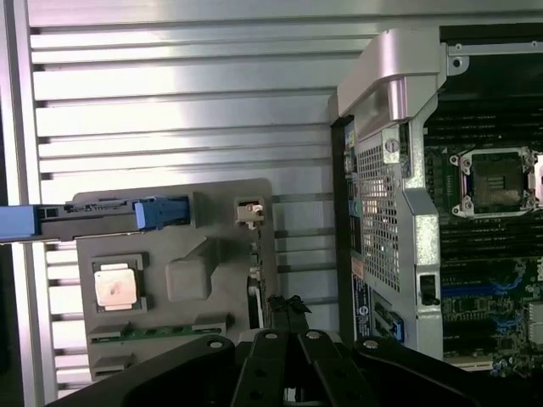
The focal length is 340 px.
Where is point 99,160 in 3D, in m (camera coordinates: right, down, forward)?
(-0.192, -0.052, 0.372)

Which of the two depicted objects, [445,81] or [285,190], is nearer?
[445,81]

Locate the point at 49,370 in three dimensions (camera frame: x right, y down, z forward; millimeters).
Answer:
(-252, 187, 377)

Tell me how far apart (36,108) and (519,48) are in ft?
1.478

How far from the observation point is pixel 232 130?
0.374m

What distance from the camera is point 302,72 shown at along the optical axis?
0.373 metres

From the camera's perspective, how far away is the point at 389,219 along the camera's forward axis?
0.251 m

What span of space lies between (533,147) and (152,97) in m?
0.424

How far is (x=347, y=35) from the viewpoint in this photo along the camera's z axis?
0.372 meters

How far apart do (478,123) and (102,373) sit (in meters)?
0.487

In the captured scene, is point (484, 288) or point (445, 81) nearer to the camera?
point (445, 81)

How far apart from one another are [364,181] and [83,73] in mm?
326

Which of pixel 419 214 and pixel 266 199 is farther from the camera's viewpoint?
pixel 266 199

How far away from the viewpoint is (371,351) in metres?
0.099

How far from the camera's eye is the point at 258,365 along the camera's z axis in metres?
0.087

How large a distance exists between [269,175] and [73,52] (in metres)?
0.257

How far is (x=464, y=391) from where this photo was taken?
0.078 metres

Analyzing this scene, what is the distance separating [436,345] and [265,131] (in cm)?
26.3

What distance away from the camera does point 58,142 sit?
37.1 centimetres

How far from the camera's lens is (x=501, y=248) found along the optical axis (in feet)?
1.198

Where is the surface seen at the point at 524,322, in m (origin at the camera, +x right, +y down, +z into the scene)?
(0.284, 0.129, 0.370)
